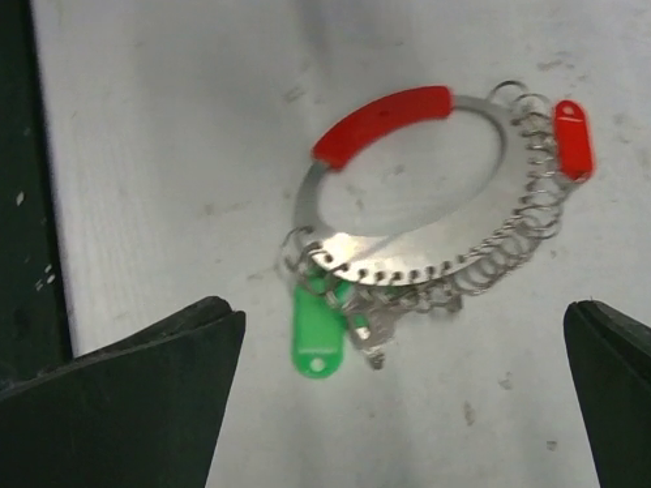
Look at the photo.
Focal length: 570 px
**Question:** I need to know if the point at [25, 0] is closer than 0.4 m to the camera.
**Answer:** yes

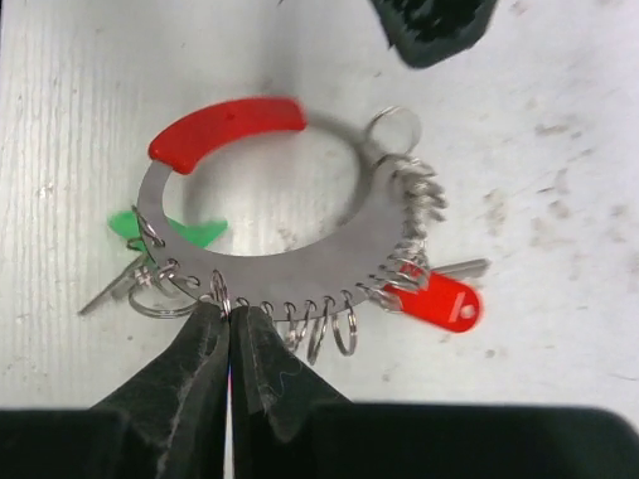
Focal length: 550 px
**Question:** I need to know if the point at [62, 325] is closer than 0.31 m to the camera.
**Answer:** yes

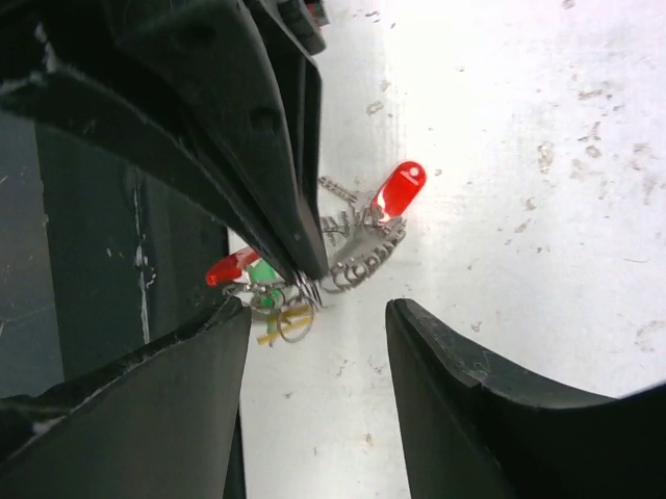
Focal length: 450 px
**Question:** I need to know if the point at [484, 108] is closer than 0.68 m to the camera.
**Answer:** yes

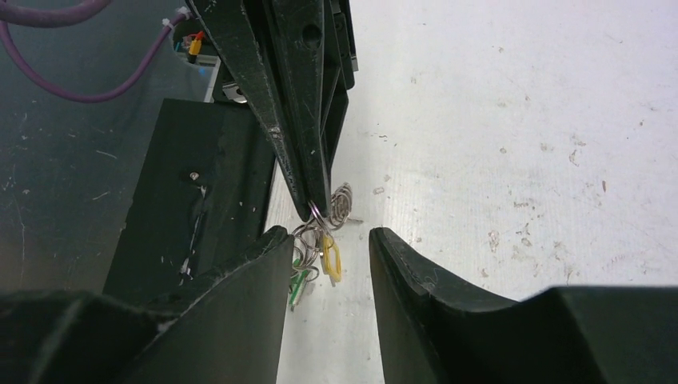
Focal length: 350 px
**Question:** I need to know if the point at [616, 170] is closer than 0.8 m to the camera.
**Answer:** yes

